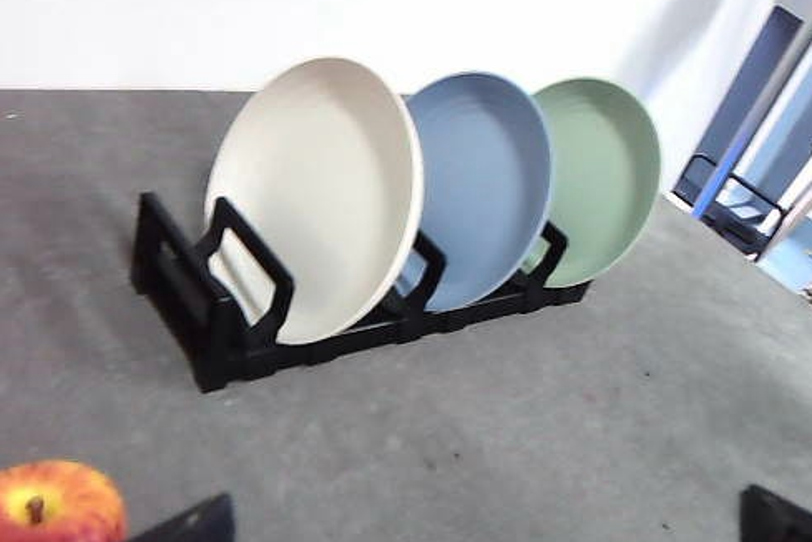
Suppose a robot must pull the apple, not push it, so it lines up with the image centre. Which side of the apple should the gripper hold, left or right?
right
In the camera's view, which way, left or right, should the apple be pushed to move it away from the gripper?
left
